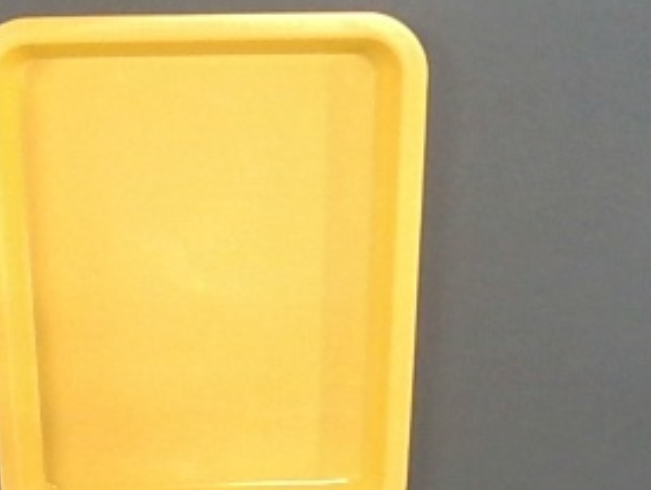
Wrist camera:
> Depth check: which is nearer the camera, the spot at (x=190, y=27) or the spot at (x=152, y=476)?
The spot at (x=190, y=27).
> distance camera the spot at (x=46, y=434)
58.8 cm.
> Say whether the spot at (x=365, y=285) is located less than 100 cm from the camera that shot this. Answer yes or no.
Yes.
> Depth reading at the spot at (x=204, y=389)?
60.1 cm.
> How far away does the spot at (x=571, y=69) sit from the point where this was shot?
59.8 cm.
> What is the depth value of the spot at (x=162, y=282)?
57.9 cm.
